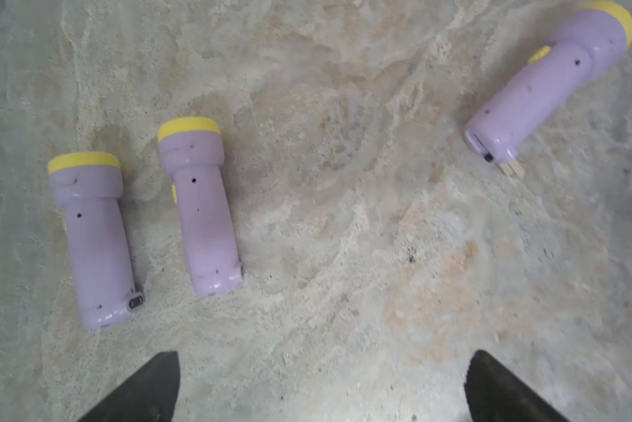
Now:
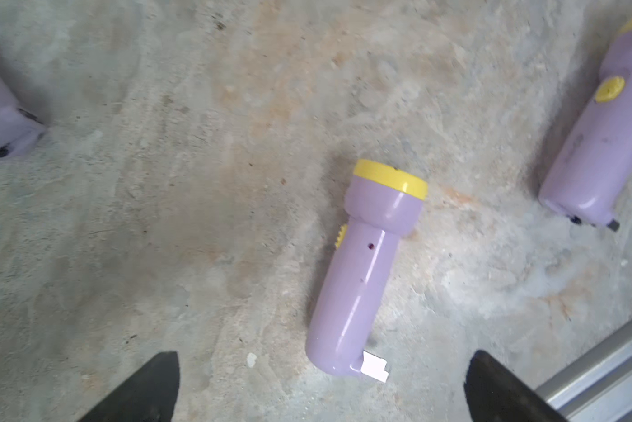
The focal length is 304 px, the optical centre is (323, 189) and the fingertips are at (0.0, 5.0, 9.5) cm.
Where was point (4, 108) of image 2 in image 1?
[233, 268]
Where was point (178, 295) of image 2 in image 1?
out of view
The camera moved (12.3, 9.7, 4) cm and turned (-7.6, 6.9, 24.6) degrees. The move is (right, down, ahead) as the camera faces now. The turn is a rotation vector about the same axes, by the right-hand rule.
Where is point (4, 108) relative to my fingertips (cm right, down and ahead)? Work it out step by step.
Same point in image 1: (233, 268)
Lens distortion: small
Without the rotation = (233, 268) rotated by (7.6, -6.9, -24.6) degrees = (230, 267)
Disparity in x = 230 - 4 = 226 px
Pixels from centre = 230 - 323 = -93 px
Depth = (focal length · move right - pixels from centre · move ahead) / disparity = (304 · 12.3 - (-93) · 4) / 226 = (3739.2 - (-372)) / 226 = 4111.2 / 226 = 18.2 cm
Right of the camera ≈ -19.1 cm
Down from the camera ≈ -4.6 cm
Offset = (right, down, depth) - fingertips = (-19.1, -4.6, 18.2) - (0.0, 5.0, 9.5) = (-19.1, -9.6, 8.7) cm
Is that point where the fingertips would close? no
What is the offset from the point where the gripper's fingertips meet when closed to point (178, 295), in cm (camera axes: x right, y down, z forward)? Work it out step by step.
Same point in image 1: out of view, so can't triangulate
Estimated depth ≈ 20.7 cm
Right of the camera ≈ -9.8 cm
Down from the camera ≈ 6.7 cm
Offset = (right, down, depth) - fingertips = (-9.8, 6.7, 20.7) - (0.0, 5.0, 9.5) = (-9.8, 1.7, 11.2) cm
Is that point where the fingertips would close? no
